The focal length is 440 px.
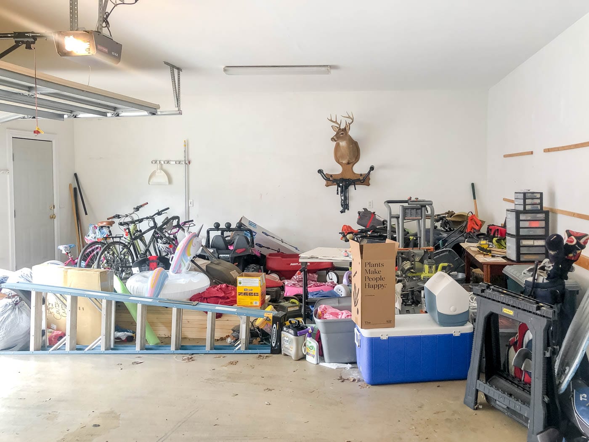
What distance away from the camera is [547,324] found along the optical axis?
90.4 inches

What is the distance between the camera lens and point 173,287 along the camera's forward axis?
403 centimetres

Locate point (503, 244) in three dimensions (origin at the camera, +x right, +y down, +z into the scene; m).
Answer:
(2.33, 0.26, 4.89)

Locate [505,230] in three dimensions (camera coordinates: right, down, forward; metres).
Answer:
(2.34, 0.10, 4.85)

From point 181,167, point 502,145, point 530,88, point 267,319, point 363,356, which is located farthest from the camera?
point 181,167

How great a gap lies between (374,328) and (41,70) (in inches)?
191

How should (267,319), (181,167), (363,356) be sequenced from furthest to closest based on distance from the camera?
(181,167) → (267,319) → (363,356)

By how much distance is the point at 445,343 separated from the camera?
313 centimetres

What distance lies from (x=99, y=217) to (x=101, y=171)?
769mm

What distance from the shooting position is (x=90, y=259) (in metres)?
5.58

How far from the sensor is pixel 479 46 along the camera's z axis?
438cm

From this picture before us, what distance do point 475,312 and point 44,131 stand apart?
625 cm

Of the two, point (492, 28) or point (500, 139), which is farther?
point (500, 139)

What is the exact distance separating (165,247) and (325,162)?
271cm

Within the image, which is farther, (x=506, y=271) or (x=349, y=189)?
(x=349, y=189)

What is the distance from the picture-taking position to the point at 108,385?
314cm

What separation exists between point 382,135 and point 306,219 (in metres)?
1.73

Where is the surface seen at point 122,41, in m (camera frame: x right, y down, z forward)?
(-1.62, -1.69, 4.15)

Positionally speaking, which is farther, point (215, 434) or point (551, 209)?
point (551, 209)

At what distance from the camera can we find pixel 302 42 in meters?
4.23

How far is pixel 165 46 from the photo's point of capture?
14.2 feet

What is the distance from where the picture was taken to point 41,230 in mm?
6504

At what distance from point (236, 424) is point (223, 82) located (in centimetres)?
462
